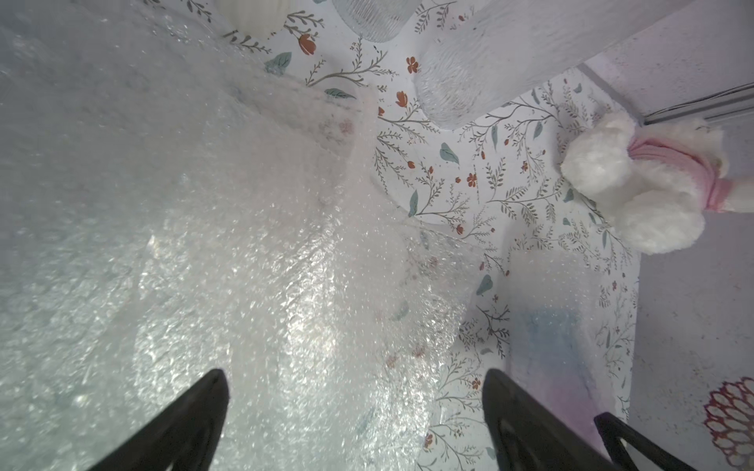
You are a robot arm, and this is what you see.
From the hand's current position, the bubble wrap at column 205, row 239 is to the left.
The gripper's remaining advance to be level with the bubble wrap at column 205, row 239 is 111 millimeters.
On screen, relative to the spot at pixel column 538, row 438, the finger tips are higher.
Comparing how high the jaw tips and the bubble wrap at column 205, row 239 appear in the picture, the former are lower.
